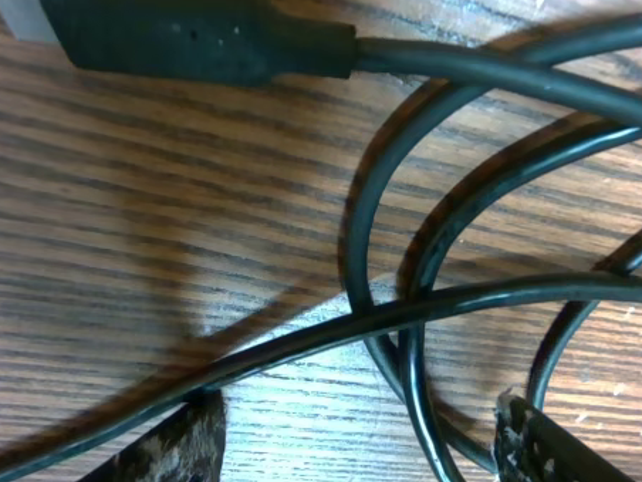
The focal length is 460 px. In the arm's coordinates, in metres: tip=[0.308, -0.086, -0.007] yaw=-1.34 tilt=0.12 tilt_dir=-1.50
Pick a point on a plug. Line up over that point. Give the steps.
Plug: pixel (215, 39)
Going straight down, the gripper lands at: (356, 400)
Error right in the image ≈ -0.019 m
Error up in the image ≈ 0.070 m
Image right, in the arm's axes = (cos(yaw), sin(yaw)) = (cos(-1.34), sin(-1.34)) = (0.229, -0.973)
Image up, in the arm's axes = (-sin(yaw), cos(yaw)) = (0.973, 0.229)
Move = error right × image right + error up × image up = -0.019 × (0.229, -0.973) + 0.070 × (0.973, 0.229) = (0.064, 0.035) m
New position = tip + move = (0.308, -0.086) + (0.064, 0.035) = (0.372, -0.051) m
Distance to move = √(0.064² + 0.035²) = 0.073 m
Lined up already (within 0.02 m)? 0.073 ≥ 0.02, so no
